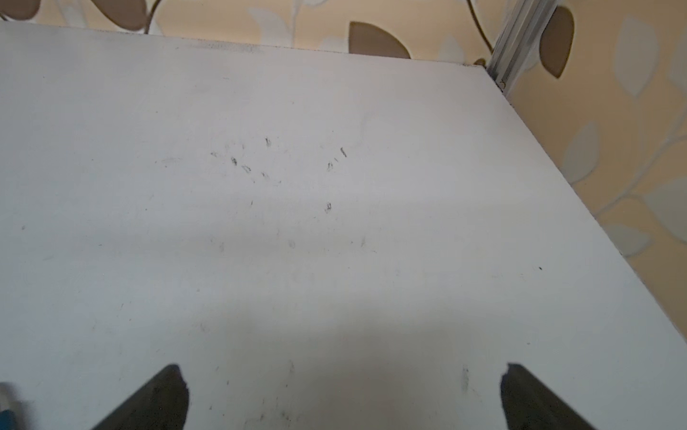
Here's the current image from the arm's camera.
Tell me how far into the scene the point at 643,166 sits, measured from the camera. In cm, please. It's 31.4 cm away.
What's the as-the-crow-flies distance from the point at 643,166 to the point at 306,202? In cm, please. It comes to 33.3 cm.
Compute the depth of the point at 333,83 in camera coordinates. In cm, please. It's roughly 37.8 cm from the lens.
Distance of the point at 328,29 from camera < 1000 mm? yes
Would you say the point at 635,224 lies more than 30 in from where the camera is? no
